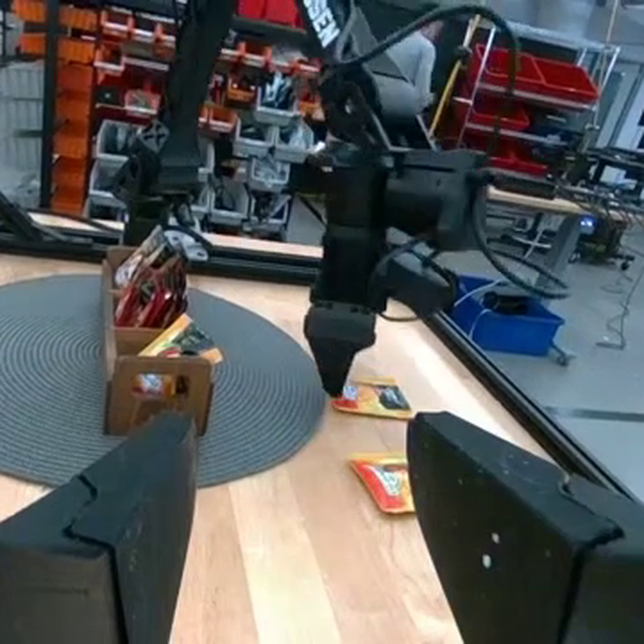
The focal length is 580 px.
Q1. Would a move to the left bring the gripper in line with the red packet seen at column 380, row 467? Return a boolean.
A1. false

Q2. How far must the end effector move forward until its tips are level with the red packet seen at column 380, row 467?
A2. I'd say 284mm.

